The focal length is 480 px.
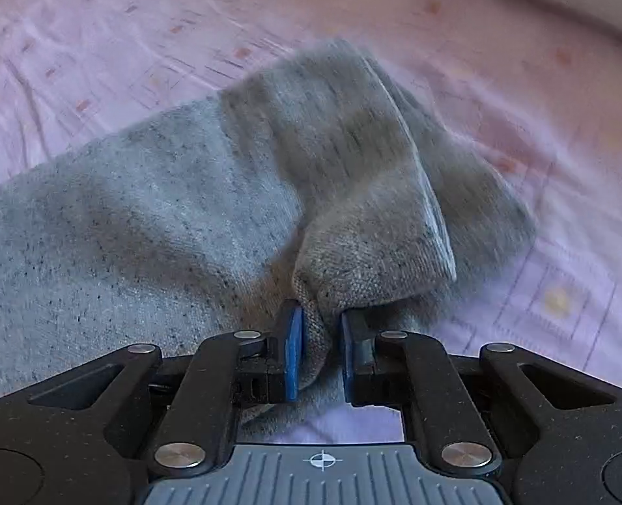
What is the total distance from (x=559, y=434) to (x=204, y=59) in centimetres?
28.1

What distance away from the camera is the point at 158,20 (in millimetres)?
323

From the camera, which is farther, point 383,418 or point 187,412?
point 383,418

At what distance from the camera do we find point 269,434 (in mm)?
143

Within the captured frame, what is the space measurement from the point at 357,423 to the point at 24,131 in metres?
0.292

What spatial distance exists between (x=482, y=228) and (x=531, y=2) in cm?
17.6

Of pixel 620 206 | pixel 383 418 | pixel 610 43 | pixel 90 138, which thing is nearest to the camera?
pixel 383 418

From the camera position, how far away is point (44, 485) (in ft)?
0.162

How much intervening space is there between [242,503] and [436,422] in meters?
0.030

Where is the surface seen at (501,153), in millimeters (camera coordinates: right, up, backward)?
(82, 42, -193)

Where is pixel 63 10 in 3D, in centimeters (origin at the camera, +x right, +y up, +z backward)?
(-24.9, 23.3, -38.9)

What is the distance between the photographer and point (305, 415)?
0.472 ft

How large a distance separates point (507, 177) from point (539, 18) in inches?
4.60

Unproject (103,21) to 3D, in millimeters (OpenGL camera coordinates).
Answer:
(-177, 191, -348)

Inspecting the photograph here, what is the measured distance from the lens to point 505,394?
0.247 ft

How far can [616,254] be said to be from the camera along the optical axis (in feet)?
0.525

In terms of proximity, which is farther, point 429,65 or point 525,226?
point 429,65

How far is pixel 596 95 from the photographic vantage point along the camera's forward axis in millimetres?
195

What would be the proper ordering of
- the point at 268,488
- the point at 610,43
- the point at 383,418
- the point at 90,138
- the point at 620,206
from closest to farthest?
the point at 268,488 → the point at 383,418 → the point at 620,206 → the point at 610,43 → the point at 90,138

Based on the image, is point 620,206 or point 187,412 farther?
point 620,206

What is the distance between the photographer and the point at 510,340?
15.6 centimetres

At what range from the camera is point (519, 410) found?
69 mm
